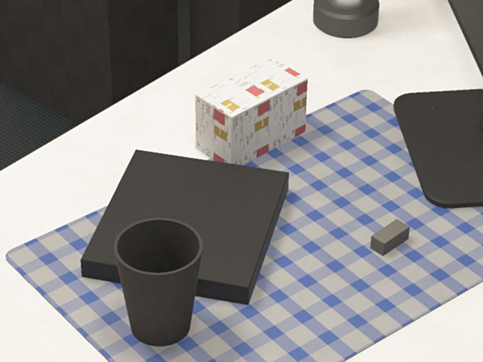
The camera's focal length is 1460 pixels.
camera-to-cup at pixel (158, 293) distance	1.4m
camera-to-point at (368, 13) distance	1.9m
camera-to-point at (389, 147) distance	1.7m
